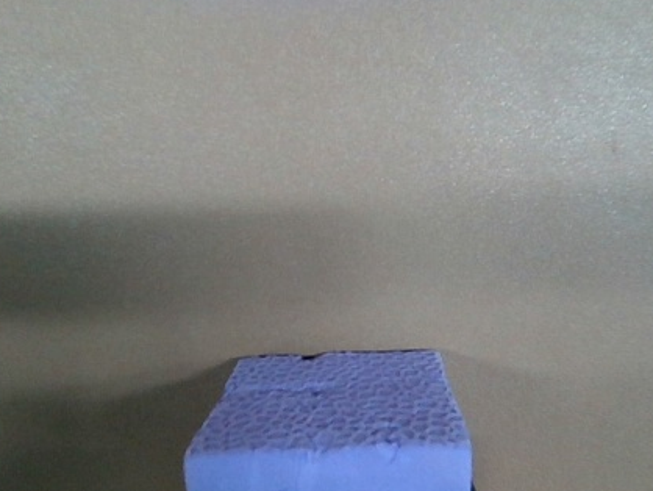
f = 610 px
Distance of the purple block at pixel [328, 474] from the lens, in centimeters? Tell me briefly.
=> The estimated depth of the purple block at pixel [328, 474] from the camera is 12.0 cm.
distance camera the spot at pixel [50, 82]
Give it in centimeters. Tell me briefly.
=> The depth of the spot at pixel [50, 82] is 17.2 cm.
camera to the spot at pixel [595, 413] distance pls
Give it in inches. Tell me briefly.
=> The z-distance from the camera to the spot at pixel [595, 413] is 6.9 in.
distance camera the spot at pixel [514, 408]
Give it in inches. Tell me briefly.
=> The camera is separated from the spot at pixel [514, 408] by 6.9 in.
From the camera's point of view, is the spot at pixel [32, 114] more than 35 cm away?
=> no
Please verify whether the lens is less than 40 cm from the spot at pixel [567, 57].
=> yes
